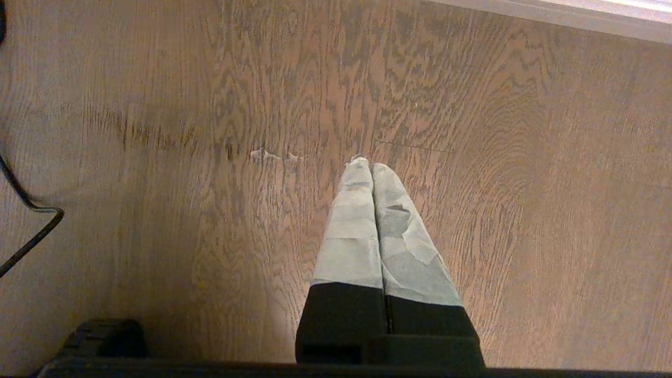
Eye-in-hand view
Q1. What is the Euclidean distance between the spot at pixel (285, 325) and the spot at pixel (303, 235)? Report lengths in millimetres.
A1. 164

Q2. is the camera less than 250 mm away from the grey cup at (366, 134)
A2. No grey cup visible

